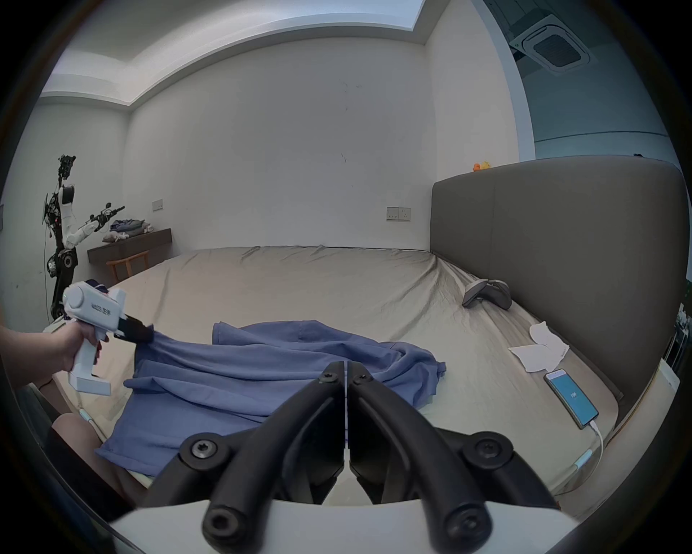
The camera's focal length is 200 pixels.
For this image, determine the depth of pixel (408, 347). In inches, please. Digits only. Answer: 12
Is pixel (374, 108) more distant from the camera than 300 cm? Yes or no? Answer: no
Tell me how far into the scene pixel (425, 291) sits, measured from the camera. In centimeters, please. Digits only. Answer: 69
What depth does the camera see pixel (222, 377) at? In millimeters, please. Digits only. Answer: 281
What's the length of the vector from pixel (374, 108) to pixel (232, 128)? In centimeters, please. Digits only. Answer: 108
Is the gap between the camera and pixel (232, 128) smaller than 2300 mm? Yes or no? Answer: yes
